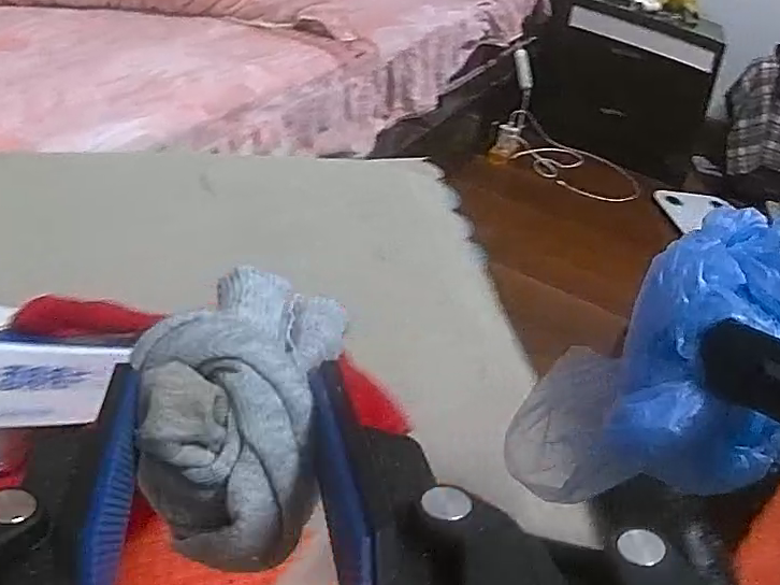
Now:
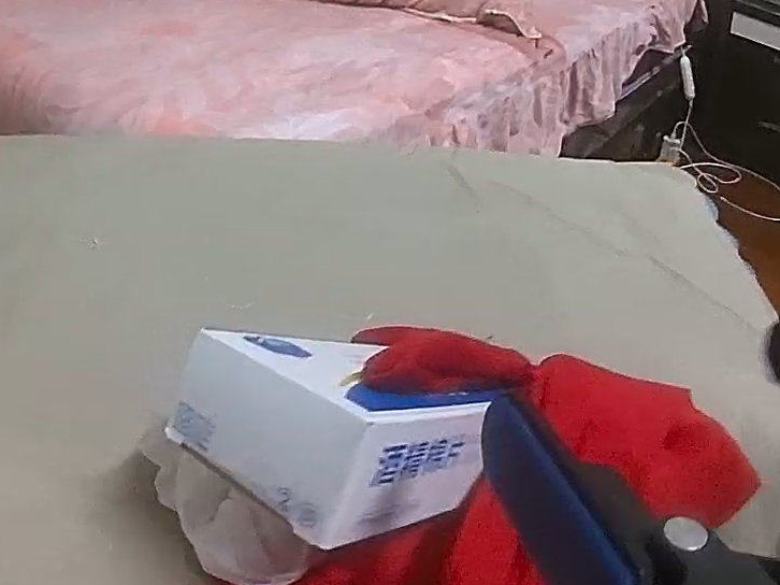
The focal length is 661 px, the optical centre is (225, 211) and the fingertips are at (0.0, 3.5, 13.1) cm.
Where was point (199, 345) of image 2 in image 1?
out of view
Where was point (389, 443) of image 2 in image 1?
[5, 363]
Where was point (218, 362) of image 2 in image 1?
out of view
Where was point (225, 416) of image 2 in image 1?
out of view
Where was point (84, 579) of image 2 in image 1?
out of view
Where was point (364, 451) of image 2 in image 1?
out of view
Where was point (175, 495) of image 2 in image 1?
out of view
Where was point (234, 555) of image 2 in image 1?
out of view
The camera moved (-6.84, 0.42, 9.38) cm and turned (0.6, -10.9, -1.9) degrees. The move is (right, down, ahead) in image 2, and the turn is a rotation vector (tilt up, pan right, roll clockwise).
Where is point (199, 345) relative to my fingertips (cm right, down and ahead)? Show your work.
Same point in image 1: out of view, so can't triangulate
Depth: about 16.2 cm
Right of the camera = (x - centre x) * depth / focal length = (199 - 225) * 16.2 / 661 = -0.6 cm
Down from the camera = (y - centre y) * depth / focal length = (345 - 211) * 16.2 / 661 = 3.3 cm
Offset = (right, down, depth) - fingertips = (-0.6, 3.3, 16.2) - (0.0, 3.5, 13.1) = (-0.6, -0.2, 3.1) cm
Is that point where the fingertips would close? no
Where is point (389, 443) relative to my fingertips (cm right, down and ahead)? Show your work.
Same point in image 1: (5, 363)
Lens distortion: too large to triangulate
Depth: about 12.8 cm
Right of the camera: about 3.4 cm
Down from the camera: about 4.8 cm
Offset = (right, down, depth) - fingertips = (3.4, 4.8, 12.8) - (0.0, 3.5, 13.1) = (3.4, 1.3, -0.3) cm
Is that point where the fingertips would close? maybe
